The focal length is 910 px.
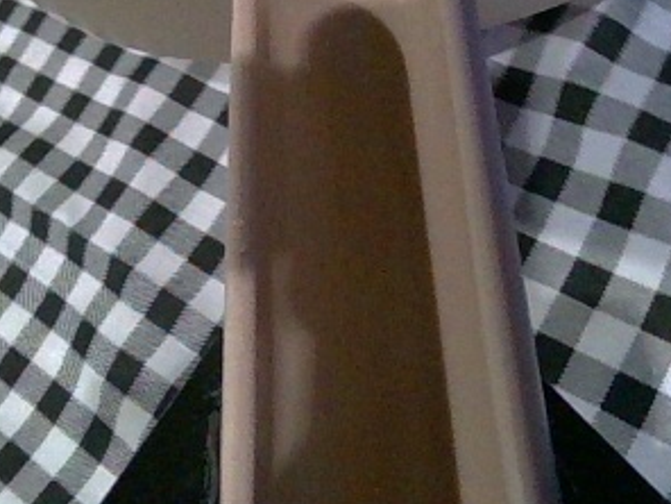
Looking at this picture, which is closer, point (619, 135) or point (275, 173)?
point (275, 173)

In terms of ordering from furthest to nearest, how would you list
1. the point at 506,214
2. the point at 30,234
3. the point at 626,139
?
the point at 30,234
the point at 626,139
the point at 506,214

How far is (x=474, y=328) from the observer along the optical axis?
0.273 ft

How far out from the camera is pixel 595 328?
0.220 m

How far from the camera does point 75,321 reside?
27.3 cm

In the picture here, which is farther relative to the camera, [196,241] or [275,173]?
[196,241]

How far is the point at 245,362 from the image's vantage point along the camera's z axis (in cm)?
8.1

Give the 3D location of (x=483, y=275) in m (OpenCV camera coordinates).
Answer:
(0.013, 0.002, 0.082)

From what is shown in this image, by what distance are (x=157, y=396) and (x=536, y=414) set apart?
18.5 cm

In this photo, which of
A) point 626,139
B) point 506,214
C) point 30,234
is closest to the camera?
point 506,214

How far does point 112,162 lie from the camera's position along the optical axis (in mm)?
288

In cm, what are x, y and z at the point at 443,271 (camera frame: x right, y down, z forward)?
(1.1, 0.2, 9.3)

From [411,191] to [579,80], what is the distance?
15.4 centimetres

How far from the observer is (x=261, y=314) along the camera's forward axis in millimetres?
86

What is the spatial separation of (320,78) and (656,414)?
13.7cm

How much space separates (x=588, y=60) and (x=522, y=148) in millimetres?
31

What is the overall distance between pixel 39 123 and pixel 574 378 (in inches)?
7.80

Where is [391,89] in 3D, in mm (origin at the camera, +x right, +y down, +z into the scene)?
(7, -20, 111)

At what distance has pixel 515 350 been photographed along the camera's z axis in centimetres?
8.0

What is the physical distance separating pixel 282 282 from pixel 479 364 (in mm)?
22

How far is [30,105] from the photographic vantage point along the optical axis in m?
0.315

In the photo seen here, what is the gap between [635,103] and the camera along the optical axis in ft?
0.778

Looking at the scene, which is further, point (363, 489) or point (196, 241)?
point (196, 241)
